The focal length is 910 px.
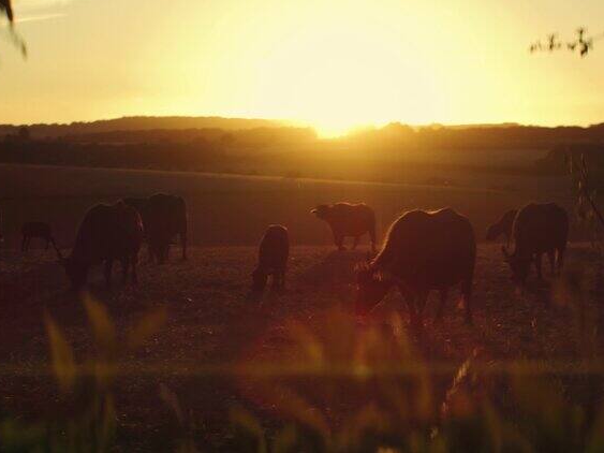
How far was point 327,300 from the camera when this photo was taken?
59.4 ft

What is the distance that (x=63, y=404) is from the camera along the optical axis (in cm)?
335

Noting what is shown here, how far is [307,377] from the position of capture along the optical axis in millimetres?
10858

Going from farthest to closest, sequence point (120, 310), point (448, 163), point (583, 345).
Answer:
1. point (448, 163)
2. point (120, 310)
3. point (583, 345)

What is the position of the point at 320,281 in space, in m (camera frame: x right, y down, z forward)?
(0.42, 1.27, 20.94)

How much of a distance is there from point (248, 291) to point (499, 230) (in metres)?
14.3

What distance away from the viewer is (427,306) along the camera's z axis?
57.7ft

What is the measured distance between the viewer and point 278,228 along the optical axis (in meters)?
20.8

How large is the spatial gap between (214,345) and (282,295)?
5.26m

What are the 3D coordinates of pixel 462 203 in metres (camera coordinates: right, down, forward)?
(8.89, -1.28, 50.14)

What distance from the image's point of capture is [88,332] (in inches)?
582

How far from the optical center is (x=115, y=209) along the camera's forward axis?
812 inches

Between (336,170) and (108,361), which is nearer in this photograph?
(108,361)

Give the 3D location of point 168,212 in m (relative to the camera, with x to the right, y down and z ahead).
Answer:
(-3.79, -0.41, 26.24)

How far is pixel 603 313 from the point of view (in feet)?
52.6

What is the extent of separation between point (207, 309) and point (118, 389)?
6616mm

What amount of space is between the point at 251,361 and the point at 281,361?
405 mm

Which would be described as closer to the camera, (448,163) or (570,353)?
(570,353)

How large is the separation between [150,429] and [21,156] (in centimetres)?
7141

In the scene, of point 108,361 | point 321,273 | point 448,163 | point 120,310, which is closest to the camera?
point 108,361

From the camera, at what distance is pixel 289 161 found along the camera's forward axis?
7980cm

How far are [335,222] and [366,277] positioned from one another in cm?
1543

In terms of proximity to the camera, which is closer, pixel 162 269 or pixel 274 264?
pixel 274 264
